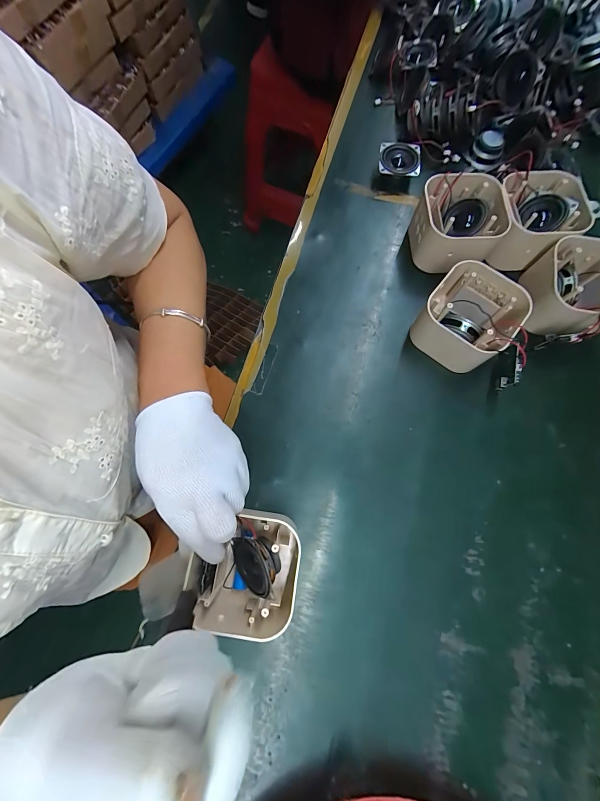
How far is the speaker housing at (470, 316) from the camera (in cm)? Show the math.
Opposite edges: (502, 274), (439, 364)
Real span ~ 12.0 cm
Apparent span = sqrt((502 - 439)**2 + (364 - 274)**2) = 110 px
Focal length ~ 310 px
Depth = focal length * real span / apparent span = 310 * 12.0 / 110 = 33.8 cm
